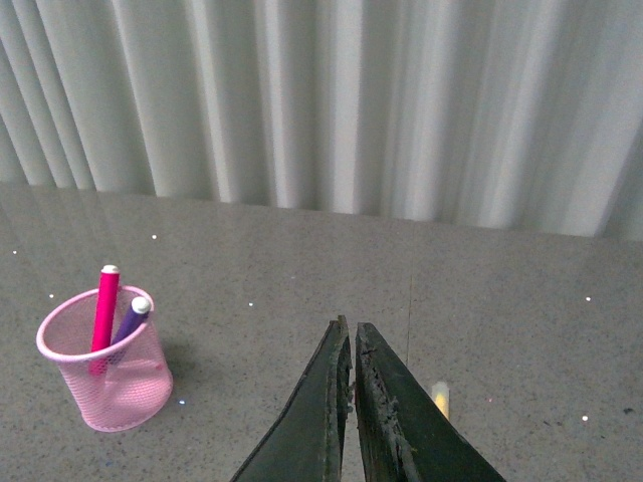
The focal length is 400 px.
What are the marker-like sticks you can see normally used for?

They are normally used for writing or drawing.

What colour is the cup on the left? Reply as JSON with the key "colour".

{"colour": "pink"}

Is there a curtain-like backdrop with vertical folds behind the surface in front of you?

Yes, there is.

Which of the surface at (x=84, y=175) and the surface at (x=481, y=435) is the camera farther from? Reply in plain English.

It's the surface at (x=84, y=175).

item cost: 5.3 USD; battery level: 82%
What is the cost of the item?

5.3 USD

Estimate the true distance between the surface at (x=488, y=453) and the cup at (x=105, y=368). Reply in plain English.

They're about 31.0 cm apart.

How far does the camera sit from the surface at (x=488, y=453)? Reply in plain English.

The camera is 32.0 cm from the surface at (x=488, y=453).

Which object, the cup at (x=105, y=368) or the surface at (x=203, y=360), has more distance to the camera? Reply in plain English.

The surface at (x=203, y=360) is the more distant one.

